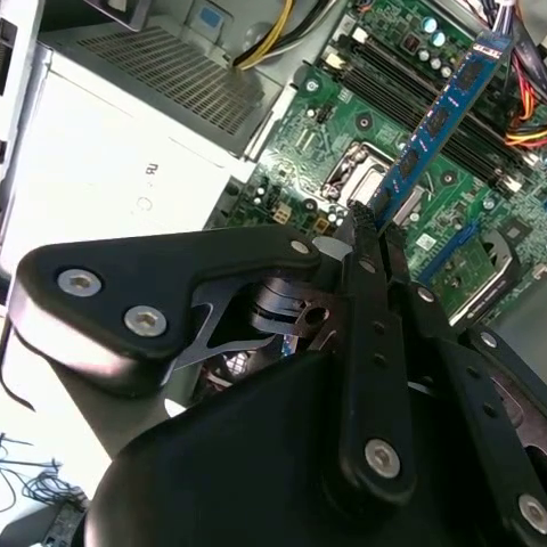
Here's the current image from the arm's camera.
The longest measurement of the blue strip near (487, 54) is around 7.0 cm.
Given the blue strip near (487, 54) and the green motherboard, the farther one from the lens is the green motherboard.
